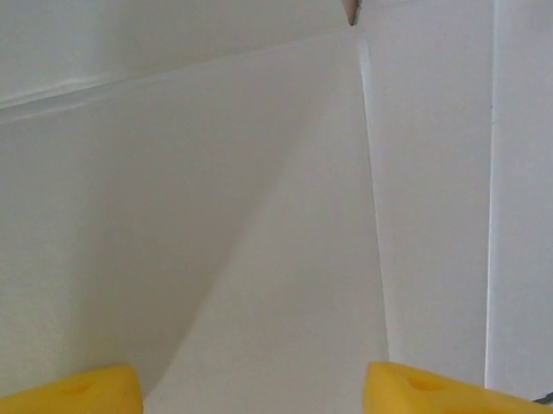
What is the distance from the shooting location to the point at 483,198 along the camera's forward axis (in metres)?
0.114

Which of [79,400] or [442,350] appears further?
[442,350]

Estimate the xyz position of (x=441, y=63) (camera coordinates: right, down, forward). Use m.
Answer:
(0.035, -0.031, 0.099)

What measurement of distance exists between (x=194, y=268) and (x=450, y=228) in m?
0.064

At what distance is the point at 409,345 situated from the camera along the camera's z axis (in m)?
0.117

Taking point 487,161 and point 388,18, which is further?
point 487,161

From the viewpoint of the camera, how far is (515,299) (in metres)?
0.129

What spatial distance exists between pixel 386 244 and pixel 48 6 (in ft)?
0.267

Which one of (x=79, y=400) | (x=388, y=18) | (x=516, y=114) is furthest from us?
(x=516, y=114)

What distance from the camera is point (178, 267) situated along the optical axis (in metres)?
0.085

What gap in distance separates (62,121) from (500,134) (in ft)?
0.317

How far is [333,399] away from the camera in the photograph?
111mm

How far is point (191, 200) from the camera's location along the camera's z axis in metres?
0.083

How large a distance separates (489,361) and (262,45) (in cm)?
11.0

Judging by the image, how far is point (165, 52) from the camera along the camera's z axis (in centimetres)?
7.4

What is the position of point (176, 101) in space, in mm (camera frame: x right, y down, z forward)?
(-17, -18, 77)

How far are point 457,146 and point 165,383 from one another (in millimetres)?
83

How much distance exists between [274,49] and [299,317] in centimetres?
5.6

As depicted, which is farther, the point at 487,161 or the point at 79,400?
the point at 487,161

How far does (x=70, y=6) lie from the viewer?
0.217ft

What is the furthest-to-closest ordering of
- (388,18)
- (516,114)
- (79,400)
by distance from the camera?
(516,114) > (388,18) > (79,400)

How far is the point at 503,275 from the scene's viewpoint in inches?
4.89

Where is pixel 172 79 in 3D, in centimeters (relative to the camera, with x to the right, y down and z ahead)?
(-1.8, -2.2, 7.6)
